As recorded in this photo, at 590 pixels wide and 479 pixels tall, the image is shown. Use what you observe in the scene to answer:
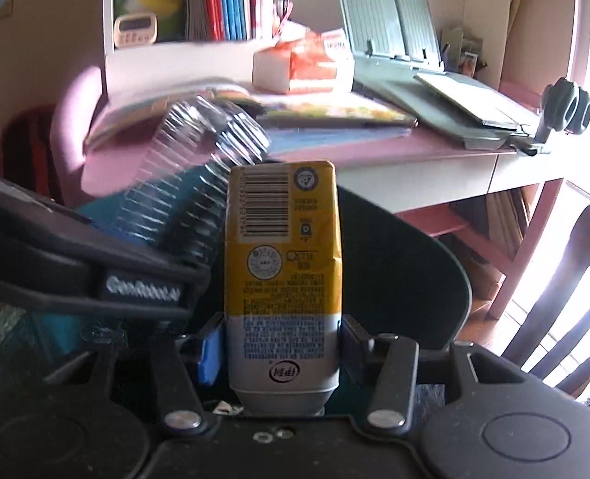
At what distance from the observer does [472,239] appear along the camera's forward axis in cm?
116.2

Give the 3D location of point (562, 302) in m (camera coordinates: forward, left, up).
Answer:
(0.308, -0.313, -0.073)

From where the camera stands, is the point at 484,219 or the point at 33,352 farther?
the point at 484,219

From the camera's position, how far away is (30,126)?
1.796 feet

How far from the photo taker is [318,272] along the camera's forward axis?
4.57 inches

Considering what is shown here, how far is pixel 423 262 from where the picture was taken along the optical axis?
8.62 inches

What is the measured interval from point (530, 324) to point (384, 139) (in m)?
0.30

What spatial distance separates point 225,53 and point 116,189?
0.40m

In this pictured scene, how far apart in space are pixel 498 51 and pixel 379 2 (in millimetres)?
475

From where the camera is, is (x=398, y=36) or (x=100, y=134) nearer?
(x=100, y=134)

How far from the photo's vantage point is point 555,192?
794 millimetres

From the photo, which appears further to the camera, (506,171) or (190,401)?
(506,171)

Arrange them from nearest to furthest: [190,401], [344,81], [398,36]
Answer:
[190,401] → [344,81] → [398,36]

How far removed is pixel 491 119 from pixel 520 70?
0.68m

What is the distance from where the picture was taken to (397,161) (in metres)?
0.36

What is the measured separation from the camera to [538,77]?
31.01 inches

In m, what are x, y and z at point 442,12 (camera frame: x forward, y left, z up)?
(0.842, -0.469, 0.711)

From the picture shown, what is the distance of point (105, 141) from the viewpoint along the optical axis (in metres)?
0.29

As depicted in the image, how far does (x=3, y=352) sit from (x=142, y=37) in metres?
0.63

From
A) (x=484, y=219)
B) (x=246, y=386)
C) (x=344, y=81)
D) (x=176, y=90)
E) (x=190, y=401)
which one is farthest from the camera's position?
(x=484, y=219)

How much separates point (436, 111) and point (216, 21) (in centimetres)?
38.4

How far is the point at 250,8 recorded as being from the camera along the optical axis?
496 millimetres

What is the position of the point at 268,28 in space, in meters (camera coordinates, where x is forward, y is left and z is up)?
(0.540, 0.045, 0.381)
